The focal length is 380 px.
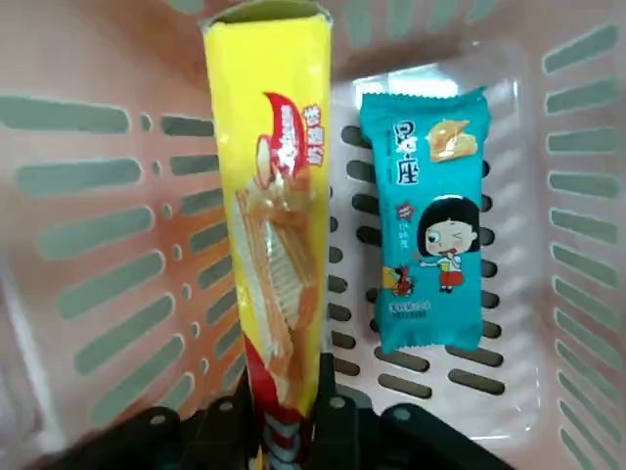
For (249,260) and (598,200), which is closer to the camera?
(249,260)

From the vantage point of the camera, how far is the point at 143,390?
12.2 cm

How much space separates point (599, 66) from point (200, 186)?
6.35 inches

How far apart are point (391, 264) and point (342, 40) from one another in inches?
4.00

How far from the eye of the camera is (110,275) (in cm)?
11.4

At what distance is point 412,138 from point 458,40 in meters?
0.055

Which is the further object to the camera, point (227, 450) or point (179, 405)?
point (179, 405)

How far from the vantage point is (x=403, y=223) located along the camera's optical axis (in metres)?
0.171

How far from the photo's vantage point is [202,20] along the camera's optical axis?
12.4 cm

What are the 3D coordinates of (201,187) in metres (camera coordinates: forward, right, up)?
(0.173, -0.052, 0.023)

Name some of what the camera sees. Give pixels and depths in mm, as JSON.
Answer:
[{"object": "yellow snack", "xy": [274, 196], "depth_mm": 104}, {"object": "slim teal snack", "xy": [430, 224], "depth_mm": 170}]

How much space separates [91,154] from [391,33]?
129 mm

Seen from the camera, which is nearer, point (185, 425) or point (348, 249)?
point (185, 425)

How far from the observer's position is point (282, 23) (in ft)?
0.317

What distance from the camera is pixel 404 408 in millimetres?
103

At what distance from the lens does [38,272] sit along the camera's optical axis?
0.299 ft

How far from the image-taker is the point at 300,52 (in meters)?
0.098

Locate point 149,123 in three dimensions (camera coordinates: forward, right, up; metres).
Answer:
(0.141, -0.062, 0.042)
